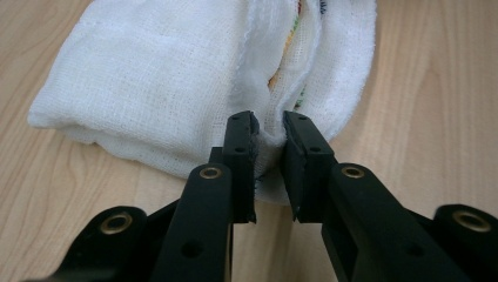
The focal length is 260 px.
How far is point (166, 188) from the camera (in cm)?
11.1
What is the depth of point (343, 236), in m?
0.07
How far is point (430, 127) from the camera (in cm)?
11.4
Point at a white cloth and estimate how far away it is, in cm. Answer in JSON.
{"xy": [167, 65], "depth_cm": 10.3}
